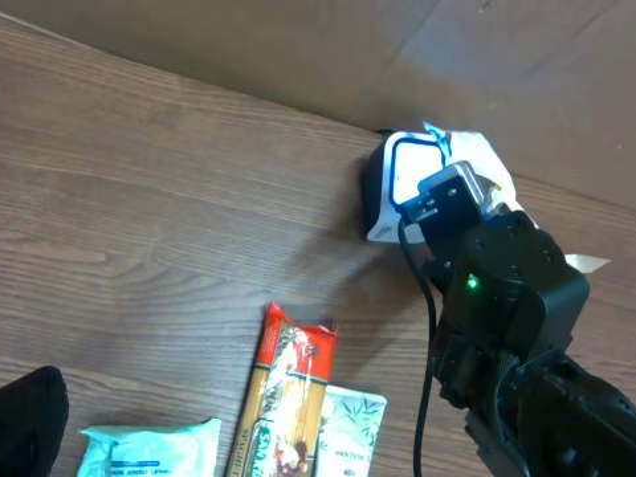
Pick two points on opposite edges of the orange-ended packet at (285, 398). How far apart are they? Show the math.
True size: about 7.7 cm
Edge pixels: (250, 389), (320, 407)
Size in pixels = sqrt((320 - 250)^2 + (407 - 389)^2) = 72 px
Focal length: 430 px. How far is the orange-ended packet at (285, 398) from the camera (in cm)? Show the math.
Distance from the camera = focal length * true size / size in pixels = 430 * 7.7 / 72 = 46.0 cm
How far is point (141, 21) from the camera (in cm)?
49.7
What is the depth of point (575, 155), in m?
0.60
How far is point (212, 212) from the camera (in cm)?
52.1
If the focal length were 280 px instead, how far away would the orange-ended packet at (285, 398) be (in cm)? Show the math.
Distance from the camera = focal length * true size / size in pixels = 280 * 7.7 / 72 = 29.9 cm
